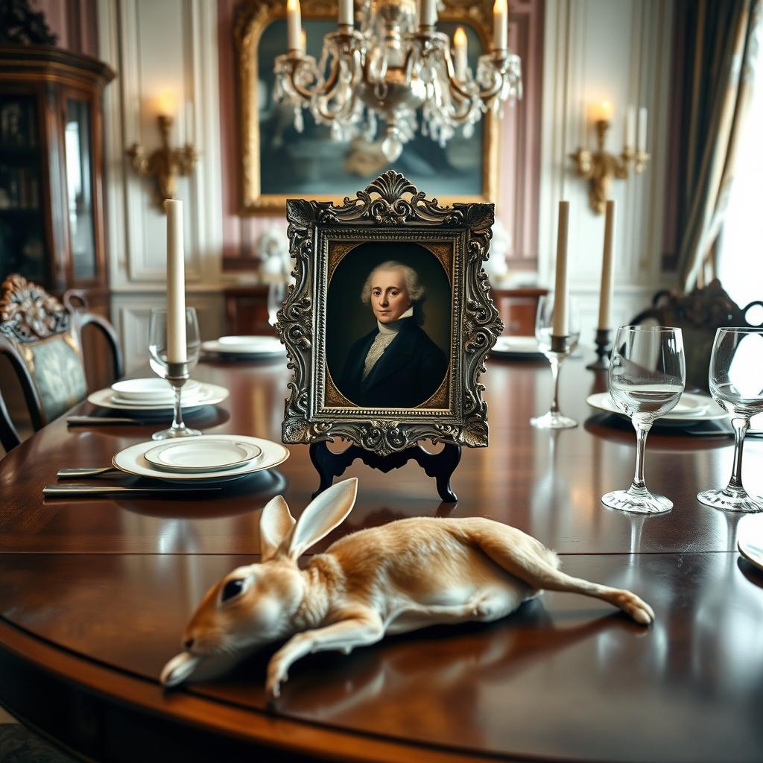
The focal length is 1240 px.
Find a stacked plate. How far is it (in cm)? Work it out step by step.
Position in the image: (201, 458)
Edge pixels: (113, 462), (288, 454)
Apparent size = sqrt((288 - 113)^2 + (462 - 454)^2) = 175 px
Real size ≈ 23.2 cm
Distance from the camera = focal length * real size / apparent size = 1240 * 23.2 / 175 = 164.4 cm
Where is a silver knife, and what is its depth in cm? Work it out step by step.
Position in the image: (118, 490)
Edge pixels: (42, 490), (218, 489)
Apparent size = sqrt((218 - 42)^2 + (490 - 489)^2) = 176 px
Real size ≈ 21.9 cm
Distance from the camera = focal length * real size / apparent size = 1240 * 21.9 / 176 = 154.3 cm
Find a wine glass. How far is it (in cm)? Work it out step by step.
Position in the image: (645, 399)
Edge pixels: (636, 512), (650, 325)
Apparent size = sqrt((650 - 636)^2 + (512 - 325)^2) = 188 px
Real size ≈ 22.7 cm
Distance from the camera = focal length * real size / apparent size = 1240 * 22.7 / 188 = 149.7 cm
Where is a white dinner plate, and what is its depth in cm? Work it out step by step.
Position in the image: (146, 469)
Edge pixels: (114, 465), (287, 457)
Apparent size = sqrt((287 - 114)^2 + (465 - 457)^2) = 173 px
Real size ≈ 22.6 cm
Distance from the camera = focal length * real size / apparent size = 1240 * 22.6 / 173 = 162.0 cm
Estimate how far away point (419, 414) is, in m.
1.504
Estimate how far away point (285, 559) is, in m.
1.159
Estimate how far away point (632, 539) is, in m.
1.398
